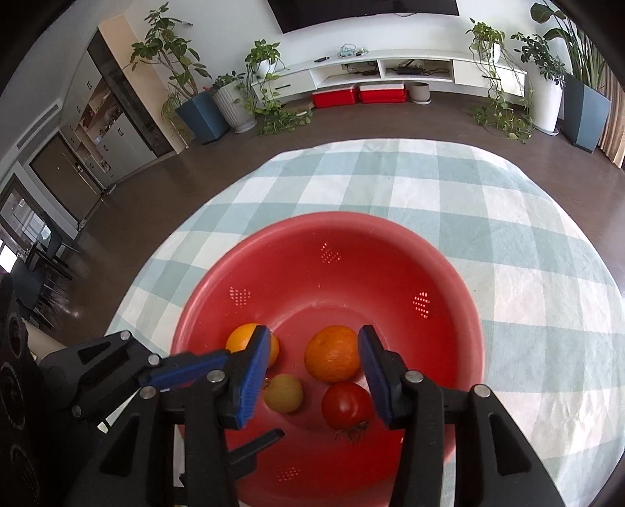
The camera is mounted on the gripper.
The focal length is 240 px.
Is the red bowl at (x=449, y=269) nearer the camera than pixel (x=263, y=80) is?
yes
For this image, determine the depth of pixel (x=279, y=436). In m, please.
0.101
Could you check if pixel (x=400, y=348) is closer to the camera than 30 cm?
yes
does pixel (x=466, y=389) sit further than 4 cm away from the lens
yes
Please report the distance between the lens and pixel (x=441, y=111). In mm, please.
1156
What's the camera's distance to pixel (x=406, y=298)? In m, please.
0.147
